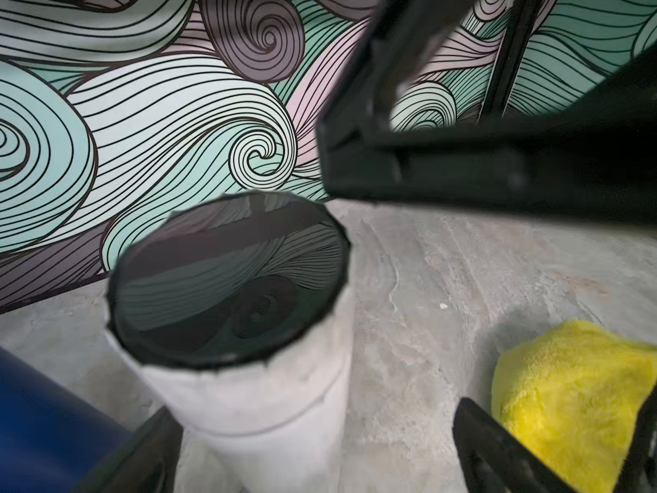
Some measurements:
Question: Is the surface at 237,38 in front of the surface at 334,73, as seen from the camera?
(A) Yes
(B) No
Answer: (A) Yes

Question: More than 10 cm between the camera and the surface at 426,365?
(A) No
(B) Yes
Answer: (B) Yes

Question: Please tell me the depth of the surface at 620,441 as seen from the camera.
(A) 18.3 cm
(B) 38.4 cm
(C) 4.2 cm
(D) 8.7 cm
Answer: (A) 18.3 cm

